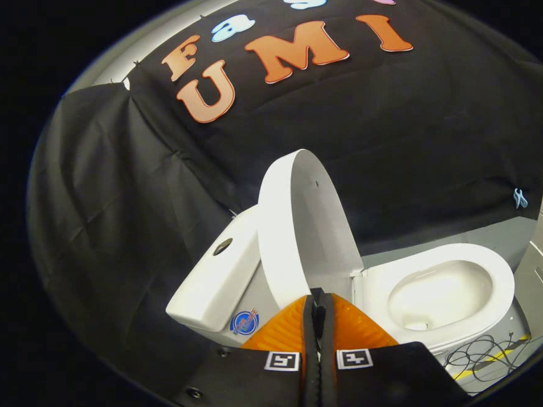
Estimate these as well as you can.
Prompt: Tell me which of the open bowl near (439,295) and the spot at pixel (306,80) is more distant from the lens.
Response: the spot at pixel (306,80)

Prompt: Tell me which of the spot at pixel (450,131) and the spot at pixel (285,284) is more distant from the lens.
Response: the spot at pixel (450,131)

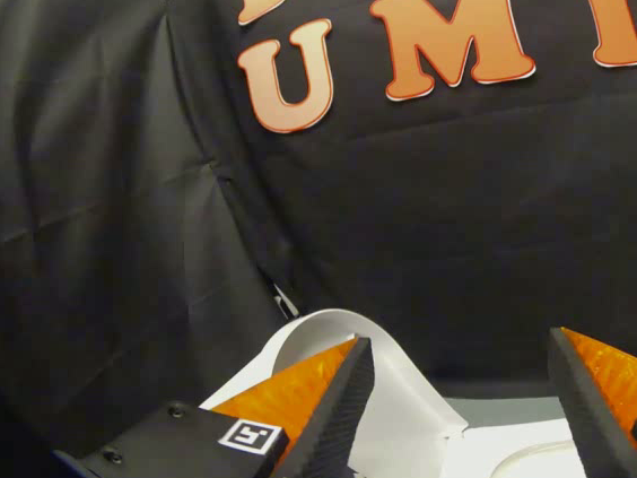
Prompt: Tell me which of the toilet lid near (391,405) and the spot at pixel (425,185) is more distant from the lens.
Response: the spot at pixel (425,185)

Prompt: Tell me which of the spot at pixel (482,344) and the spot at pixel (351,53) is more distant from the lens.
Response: the spot at pixel (482,344)

